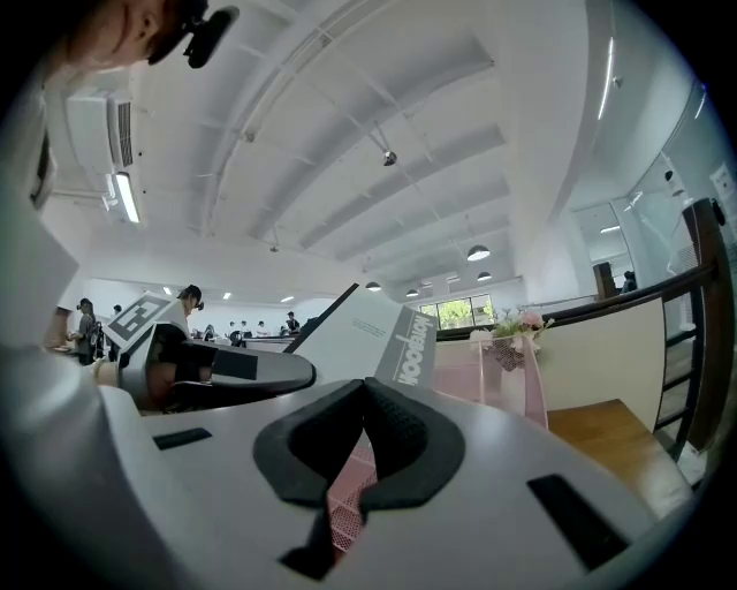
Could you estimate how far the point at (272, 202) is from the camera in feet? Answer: 10.3
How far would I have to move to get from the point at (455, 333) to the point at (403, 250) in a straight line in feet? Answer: 17.2
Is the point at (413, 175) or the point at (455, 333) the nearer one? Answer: point at (455, 333)
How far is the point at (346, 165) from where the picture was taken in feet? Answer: 8.7
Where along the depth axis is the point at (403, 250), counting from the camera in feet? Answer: 18.2
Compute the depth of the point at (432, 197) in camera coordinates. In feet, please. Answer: 11.5
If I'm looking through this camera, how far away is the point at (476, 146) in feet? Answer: 7.2
